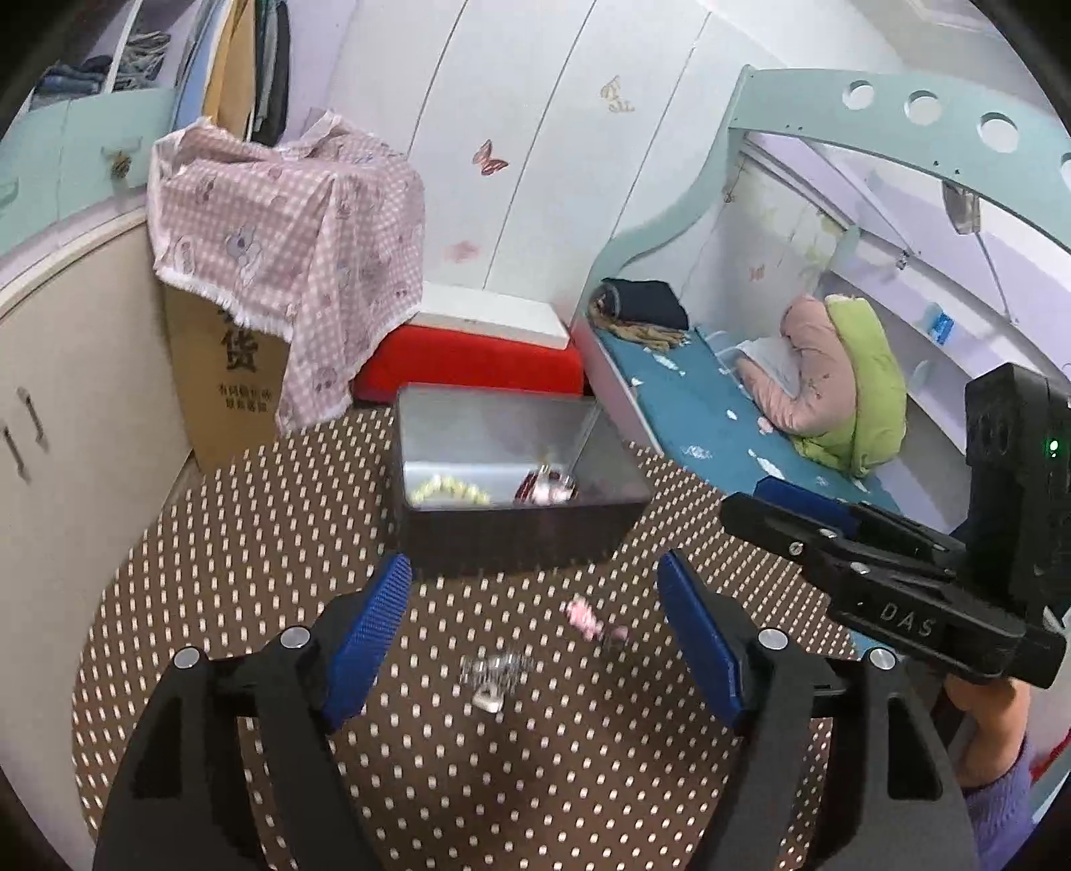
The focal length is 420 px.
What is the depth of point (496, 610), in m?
0.226
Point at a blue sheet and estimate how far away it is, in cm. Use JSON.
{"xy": [701, 415], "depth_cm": 115.1}
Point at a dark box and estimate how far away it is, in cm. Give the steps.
Position in the image: (485, 439)
Opposite edges: (522, 392), (522, 571)
Size in the image = 571 - 392 = 179 px
True size ≈ 11.5 cm
Distance from the camera = focal length × true size / size in the image = 420 × 11.5 / 179 = 27.0 cm
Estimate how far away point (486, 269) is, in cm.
144.2
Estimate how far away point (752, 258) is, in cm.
150.7
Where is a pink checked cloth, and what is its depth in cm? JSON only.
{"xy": [302, 237], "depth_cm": 57.8}
